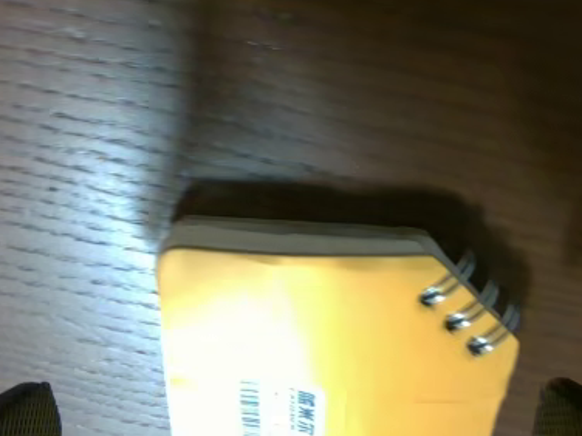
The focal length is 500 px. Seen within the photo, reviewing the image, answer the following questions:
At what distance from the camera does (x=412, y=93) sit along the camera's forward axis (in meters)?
0.10

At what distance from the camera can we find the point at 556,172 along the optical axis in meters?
0.11

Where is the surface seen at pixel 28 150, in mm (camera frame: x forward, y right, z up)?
(111, -58, 15)

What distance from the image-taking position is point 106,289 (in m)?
0.13

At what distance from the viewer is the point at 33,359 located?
13.9 cm

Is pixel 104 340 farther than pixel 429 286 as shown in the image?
Yes

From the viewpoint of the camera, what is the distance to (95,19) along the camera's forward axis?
0.10 meters

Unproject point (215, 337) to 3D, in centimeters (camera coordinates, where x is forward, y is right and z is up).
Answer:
(11.1, -1.7, -2.7)

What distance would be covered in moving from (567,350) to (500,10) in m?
0.09

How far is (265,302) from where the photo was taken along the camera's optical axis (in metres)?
0.11

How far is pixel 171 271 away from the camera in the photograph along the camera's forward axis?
10.8 cm

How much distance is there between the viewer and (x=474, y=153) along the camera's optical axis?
10.7 centimetres

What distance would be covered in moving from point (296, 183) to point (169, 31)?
40 mm

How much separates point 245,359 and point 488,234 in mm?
62

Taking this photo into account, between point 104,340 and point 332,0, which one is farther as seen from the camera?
point 104,340

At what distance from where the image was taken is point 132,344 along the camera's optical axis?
135 mm

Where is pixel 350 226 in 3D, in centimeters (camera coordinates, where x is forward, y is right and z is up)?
(11.4, 1.4, -0.2)

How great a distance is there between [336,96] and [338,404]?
69mm

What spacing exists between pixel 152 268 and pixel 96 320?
0.95 inches

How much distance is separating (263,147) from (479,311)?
58 mm
